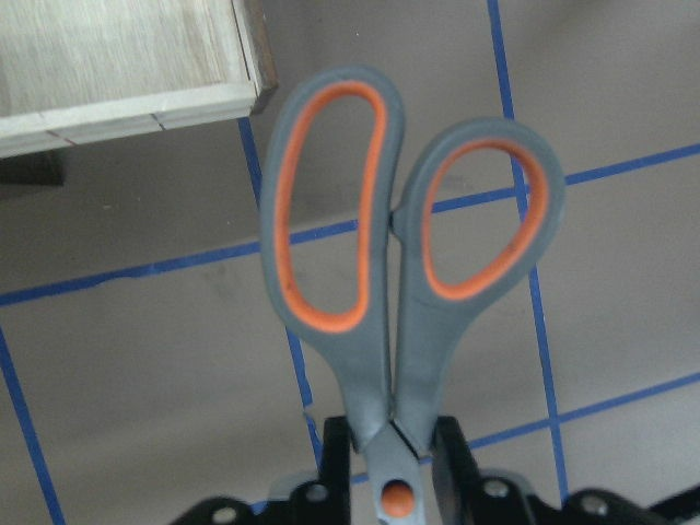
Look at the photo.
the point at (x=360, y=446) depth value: 14 centimeters
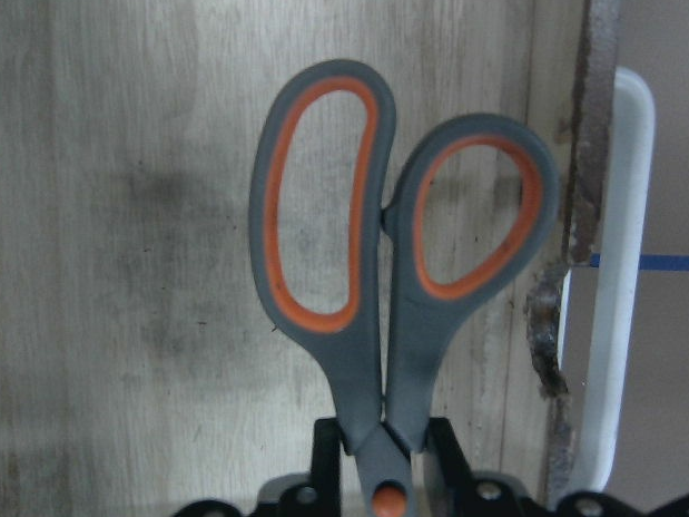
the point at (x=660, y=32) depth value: 30 centimeters
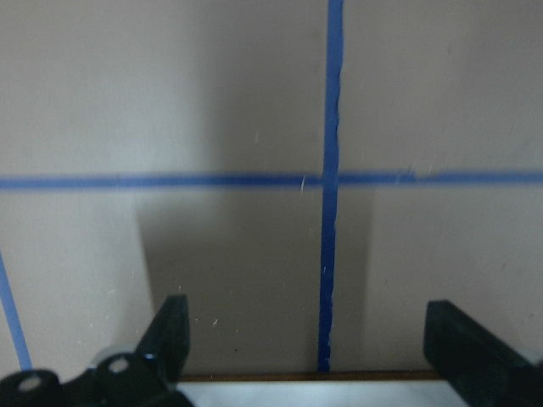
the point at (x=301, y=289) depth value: 29 centimeters
